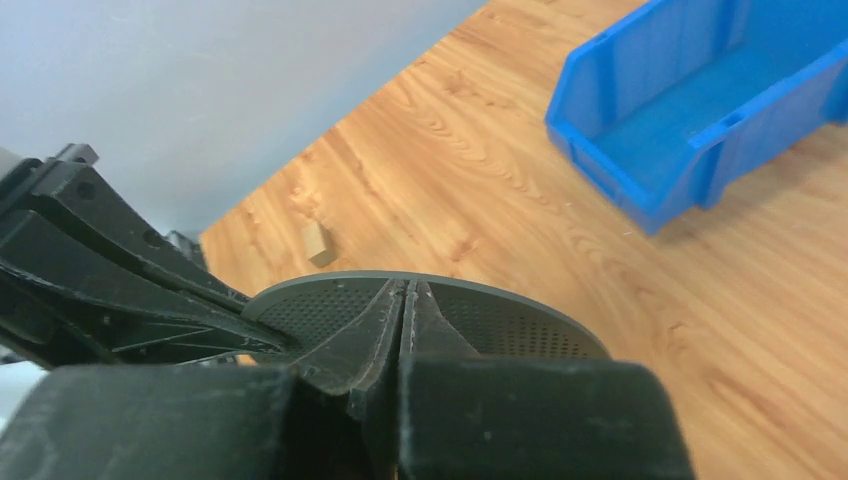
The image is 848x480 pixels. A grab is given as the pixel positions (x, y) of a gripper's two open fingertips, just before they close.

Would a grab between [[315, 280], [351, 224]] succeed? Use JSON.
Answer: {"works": false, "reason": "slips"}

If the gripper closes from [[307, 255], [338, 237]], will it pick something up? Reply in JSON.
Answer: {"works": true}

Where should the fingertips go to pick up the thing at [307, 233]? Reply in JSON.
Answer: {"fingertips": [[299, 259], [347, 234]]}

